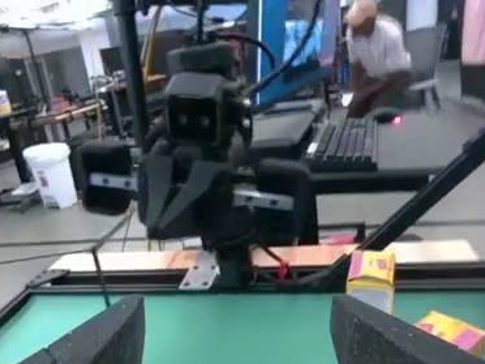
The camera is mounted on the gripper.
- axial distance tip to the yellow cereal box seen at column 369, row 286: 26.0 cm.
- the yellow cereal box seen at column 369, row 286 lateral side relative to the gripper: Right.
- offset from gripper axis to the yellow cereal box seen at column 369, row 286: 14.7 cm right, 12.1 cm down.
